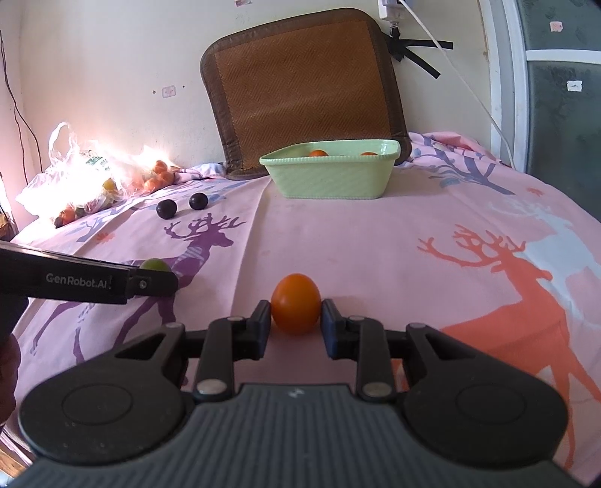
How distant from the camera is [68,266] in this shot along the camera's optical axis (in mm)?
97

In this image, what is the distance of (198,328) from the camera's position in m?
0.16

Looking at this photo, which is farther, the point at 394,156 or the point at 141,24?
the point at 141,24

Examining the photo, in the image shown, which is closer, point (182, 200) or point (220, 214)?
point (220, 214)

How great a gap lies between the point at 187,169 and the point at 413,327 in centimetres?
60.4

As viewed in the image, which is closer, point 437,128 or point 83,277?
point 83,277

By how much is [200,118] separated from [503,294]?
0.61 metres

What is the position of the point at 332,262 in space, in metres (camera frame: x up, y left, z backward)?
(-0.017, -0.029, -0.210)

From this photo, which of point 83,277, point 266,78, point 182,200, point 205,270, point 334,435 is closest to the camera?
point 334,435

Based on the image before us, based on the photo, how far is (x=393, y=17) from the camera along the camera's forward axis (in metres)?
0.40

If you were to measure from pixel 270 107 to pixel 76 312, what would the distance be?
19.47 inches

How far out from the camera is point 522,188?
0.30m

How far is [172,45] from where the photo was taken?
1.529ft

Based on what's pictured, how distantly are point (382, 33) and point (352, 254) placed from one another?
19.96 inches

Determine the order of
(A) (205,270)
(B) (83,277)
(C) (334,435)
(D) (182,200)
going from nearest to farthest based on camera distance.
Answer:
(C) (334,435) < (B) (83,277) < (A) (205,270) < (D) (182,200)

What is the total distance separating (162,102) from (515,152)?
80.6 centimetres

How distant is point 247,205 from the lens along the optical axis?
1.124 feet

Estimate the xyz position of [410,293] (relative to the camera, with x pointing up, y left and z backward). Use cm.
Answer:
(-3.4, -7.6, -16.9)

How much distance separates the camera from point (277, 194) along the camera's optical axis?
0.36m

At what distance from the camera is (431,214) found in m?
0.26

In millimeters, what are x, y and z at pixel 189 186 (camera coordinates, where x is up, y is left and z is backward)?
(110, 210, -533)

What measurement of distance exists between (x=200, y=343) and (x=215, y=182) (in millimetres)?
472

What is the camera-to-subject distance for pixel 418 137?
51.5cm
